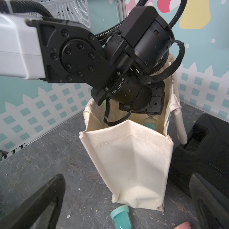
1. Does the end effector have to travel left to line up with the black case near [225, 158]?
No.
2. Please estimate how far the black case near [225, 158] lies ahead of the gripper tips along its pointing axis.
171 millimeters.
